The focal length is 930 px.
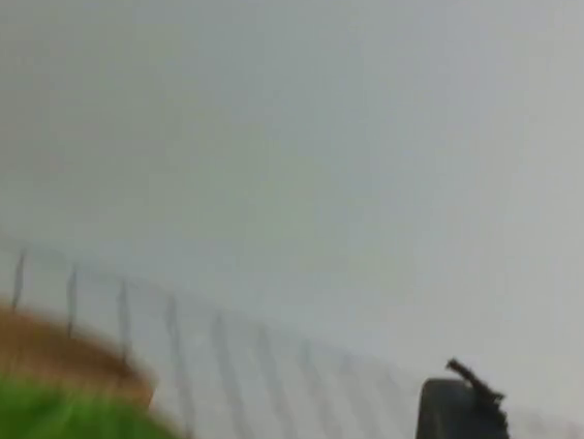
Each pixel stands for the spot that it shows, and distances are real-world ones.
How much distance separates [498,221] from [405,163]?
98mm

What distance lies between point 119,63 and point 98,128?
0.050m

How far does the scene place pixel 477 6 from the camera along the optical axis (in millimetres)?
655

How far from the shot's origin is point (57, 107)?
620 mm

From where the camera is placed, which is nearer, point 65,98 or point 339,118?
point 65,98

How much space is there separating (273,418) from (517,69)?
0.990 ft

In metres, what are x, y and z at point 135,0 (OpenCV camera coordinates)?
(-0.101, -0.142, 0.596)

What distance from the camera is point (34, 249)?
2.194 ft

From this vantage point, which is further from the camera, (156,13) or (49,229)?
(49,229)

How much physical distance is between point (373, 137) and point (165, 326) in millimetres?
205

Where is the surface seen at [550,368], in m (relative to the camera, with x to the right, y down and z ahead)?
(0.223, 0.129, 0.842)

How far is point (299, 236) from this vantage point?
0.716 metres

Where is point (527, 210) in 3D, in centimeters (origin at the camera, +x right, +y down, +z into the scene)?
(18.2, -0.7, 74.9)

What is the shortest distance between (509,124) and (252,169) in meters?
0.193

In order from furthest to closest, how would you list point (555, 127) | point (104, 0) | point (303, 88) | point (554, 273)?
1. point (554, 273)
2. point (555, 127)
3. point (303, 88)
4. point (104, 0)

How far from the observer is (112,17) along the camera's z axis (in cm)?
59.8

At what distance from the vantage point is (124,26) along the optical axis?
0.603 metres

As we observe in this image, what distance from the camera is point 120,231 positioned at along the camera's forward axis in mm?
679

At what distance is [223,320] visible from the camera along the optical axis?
0.728 metres

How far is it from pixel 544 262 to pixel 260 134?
270mm

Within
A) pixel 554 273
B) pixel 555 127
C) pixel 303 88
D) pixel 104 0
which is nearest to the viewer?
pixel 104 0

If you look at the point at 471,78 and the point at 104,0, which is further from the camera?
the point at 471,78

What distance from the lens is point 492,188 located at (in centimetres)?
73.2
